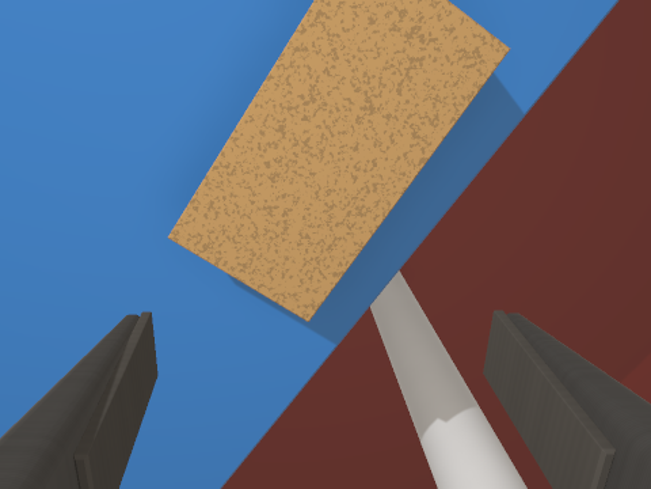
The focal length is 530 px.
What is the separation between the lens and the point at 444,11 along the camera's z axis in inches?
11.46

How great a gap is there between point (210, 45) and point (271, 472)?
127.8 cm

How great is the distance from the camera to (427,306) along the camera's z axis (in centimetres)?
127.0

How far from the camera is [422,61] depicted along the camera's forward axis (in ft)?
0.98

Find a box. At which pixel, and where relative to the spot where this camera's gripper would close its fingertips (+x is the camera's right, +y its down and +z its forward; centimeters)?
[335,143], offset (0.6, -8.0, 19.1)

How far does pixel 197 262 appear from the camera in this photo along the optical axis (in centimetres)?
37.7

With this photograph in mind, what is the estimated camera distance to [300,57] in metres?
0.29

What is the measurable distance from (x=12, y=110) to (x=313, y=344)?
0.27 m

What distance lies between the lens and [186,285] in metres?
0.38

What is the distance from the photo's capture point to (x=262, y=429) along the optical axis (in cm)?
42.5

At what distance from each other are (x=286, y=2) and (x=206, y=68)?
0.213ft

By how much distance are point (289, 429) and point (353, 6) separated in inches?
48.23

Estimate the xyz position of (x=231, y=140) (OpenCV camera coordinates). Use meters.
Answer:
(-0.054, -0.060, 0.303)

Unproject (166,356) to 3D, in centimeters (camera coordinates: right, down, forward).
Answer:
(-12.2, 8.6, 39.9)

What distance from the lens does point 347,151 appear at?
31.0 centimetres

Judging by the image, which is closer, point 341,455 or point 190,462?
point 190,462
